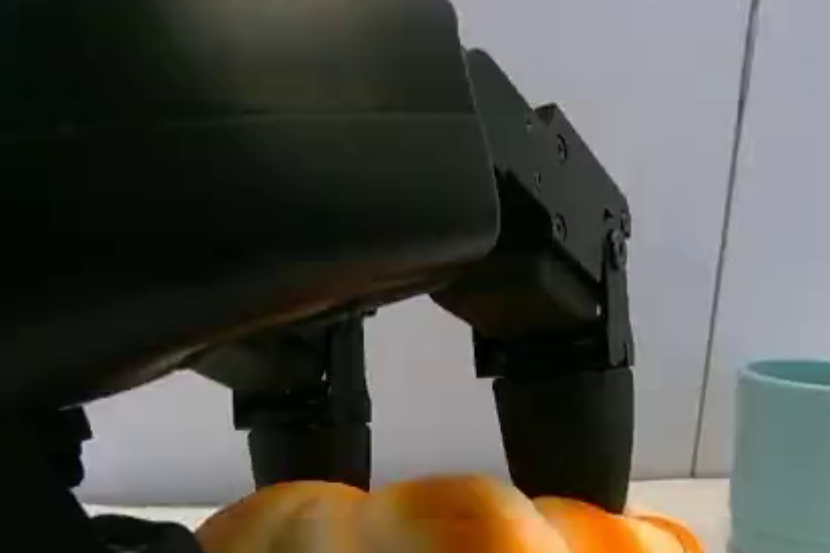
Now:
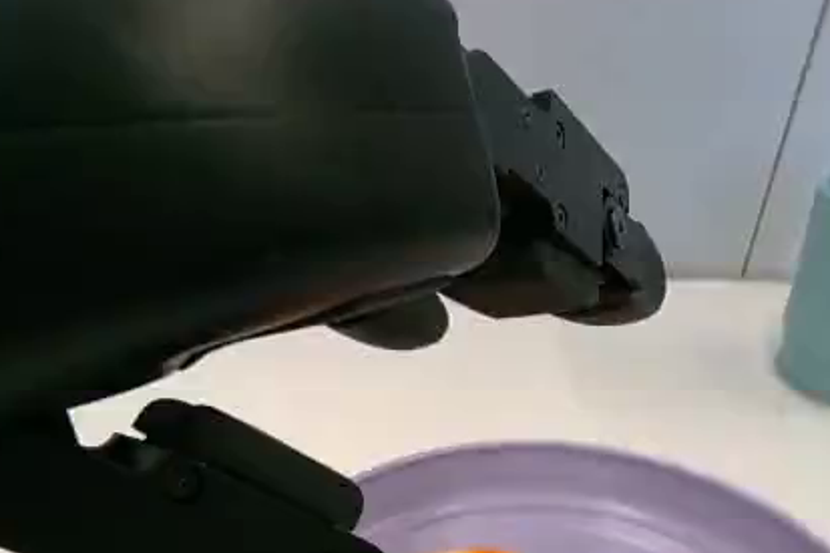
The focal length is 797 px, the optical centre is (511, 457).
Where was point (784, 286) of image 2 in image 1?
[726, 478]
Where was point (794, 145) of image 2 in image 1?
[721, 350]
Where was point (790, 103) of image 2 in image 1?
[711, 314]
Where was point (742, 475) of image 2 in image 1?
out of view
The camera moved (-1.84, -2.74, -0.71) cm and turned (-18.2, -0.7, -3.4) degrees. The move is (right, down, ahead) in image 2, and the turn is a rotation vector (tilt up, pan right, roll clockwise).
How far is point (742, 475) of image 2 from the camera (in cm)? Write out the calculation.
In image 1: out of view, so can't triangulate
Estimated depth ≈ 32.1 cm
